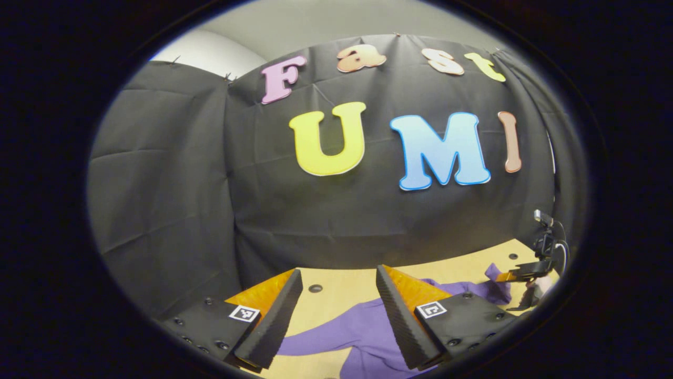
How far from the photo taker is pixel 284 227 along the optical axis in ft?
2.604

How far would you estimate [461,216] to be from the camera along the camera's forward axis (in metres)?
0.544

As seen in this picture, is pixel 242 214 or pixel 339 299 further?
pixel 242 214

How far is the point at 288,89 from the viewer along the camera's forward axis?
28.41 inches

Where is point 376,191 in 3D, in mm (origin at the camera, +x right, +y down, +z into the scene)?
(159, -9, 639)

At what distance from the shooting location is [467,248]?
0.558 m

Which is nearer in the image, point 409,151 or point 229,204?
point 409,151

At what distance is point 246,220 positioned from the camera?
876 mm

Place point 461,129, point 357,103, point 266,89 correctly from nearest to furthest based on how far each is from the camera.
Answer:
point 461,129 → point 357,103 → point 266,89

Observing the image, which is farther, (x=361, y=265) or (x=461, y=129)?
(x=361, y=265)

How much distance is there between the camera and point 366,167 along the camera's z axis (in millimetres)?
636

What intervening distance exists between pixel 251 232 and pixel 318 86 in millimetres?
972

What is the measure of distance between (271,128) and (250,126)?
6.87 inches

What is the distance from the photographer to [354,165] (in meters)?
0.659

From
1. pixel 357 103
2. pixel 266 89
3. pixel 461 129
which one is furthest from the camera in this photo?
pixel 266 89

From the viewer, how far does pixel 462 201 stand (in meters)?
0.533

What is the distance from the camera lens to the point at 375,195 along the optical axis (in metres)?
0.642

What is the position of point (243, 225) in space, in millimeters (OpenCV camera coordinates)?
(-555, 216, 889)

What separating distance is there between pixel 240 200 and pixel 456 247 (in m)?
1.168

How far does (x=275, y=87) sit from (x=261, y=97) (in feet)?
0.361

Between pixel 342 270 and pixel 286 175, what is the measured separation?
56.4 centimetres

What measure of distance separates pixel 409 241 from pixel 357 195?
31.4 centimetres

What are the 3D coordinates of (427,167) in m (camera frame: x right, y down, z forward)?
(0.345, -0.112, 0.559)
